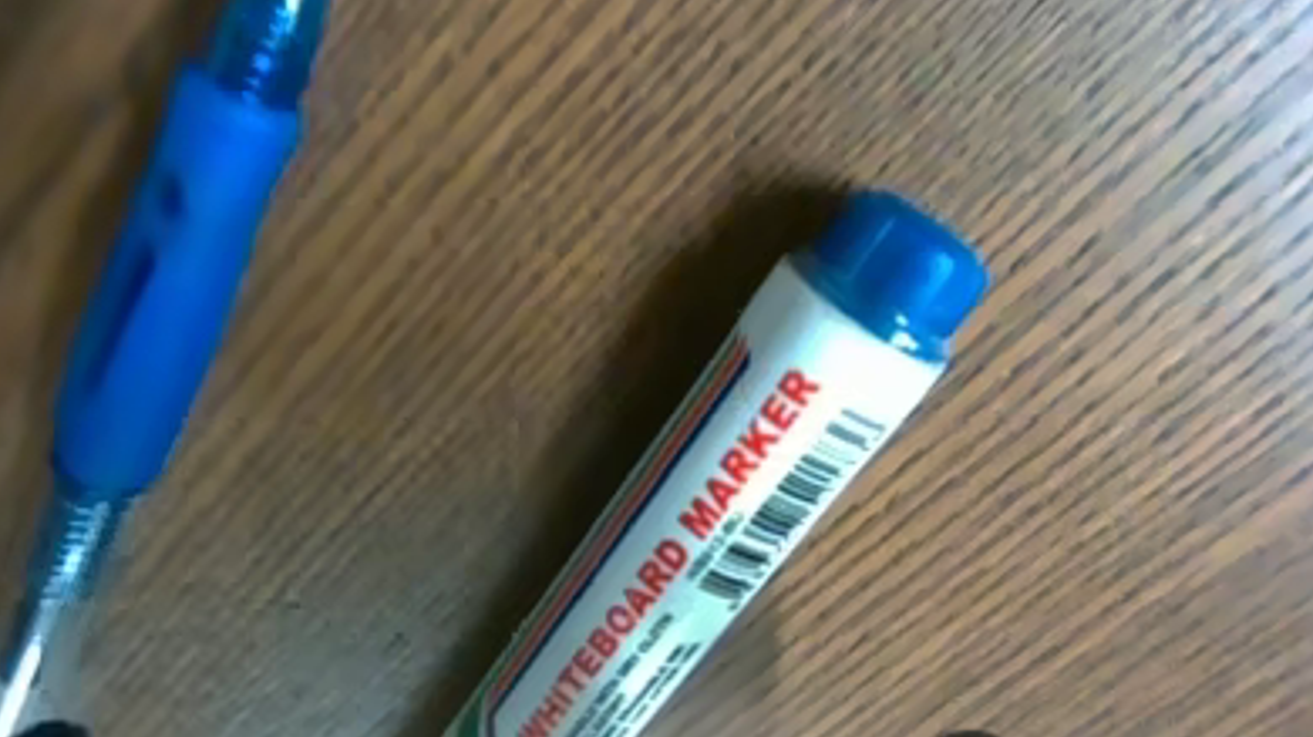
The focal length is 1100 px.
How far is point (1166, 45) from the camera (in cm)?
8.7
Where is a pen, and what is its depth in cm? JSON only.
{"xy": [159, 318], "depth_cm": 9.6}
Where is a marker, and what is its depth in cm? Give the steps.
Pixel: (661, 600)
Opposite edges: (564, 569), (688, 673)
Size in the image = √((688 - 564)² + (673 - 569)²) = 162 px
Physical size ≈ 1.4 cm
Depth = focal length × physical size / size in the image = 1100 × 1.4 / 162 = 9.5 cm
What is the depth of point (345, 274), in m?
0.103
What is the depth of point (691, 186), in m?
0.096
